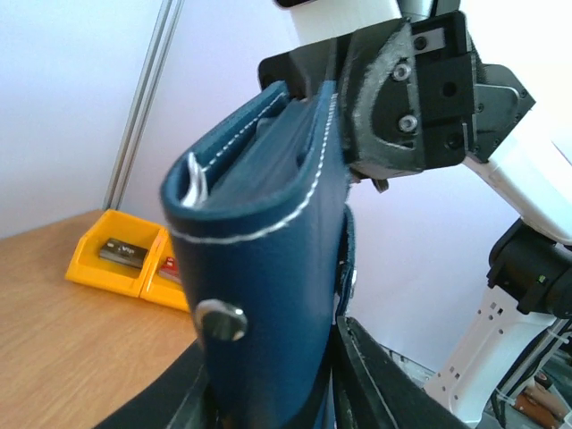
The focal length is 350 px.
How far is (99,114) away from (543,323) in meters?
0.80

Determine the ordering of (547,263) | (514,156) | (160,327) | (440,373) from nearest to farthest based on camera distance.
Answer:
(514,156), (547,263), (440,373), (160,327)

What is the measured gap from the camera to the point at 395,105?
15.0 centimetres

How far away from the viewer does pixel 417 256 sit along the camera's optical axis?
0.76m

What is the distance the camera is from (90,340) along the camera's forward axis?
0.51 meters

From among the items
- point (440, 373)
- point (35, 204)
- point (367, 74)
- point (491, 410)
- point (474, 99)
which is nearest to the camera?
point (367, 74)

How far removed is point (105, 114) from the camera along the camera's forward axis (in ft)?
2.36

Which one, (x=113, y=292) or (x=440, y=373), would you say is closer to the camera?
(x=440, y=373)

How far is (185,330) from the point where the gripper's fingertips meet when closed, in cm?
56.9

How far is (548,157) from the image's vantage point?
29.6 cm

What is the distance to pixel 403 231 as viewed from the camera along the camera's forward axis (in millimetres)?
754

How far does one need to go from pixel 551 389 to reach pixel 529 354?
384mm

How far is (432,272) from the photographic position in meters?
0.76

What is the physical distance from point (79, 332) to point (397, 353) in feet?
2.20

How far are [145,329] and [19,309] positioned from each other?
180 mm

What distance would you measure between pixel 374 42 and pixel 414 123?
3.8cm

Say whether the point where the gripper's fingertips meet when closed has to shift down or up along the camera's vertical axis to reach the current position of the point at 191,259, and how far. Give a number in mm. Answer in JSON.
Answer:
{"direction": "up", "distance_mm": 27}

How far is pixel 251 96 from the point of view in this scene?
0.75m

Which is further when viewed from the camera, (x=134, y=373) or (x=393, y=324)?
(x=393, y=324)

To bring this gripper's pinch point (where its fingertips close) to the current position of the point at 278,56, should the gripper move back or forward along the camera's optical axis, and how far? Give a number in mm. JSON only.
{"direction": "forward", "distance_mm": 73}

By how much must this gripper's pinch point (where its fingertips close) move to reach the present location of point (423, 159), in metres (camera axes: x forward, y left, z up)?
(0.059, -0.061, 0.057)

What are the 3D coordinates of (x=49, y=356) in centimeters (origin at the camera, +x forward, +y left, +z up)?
(46.4, 31.3, -19.3)

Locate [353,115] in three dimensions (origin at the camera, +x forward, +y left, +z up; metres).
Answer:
(0.102, -0.020, 0.028)

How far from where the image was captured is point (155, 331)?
57.9 centimetres

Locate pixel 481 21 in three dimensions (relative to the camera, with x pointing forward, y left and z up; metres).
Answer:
(0.624, -0.357, 0.344)

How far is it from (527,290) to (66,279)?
2.229 feet

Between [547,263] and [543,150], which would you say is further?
[547,263]
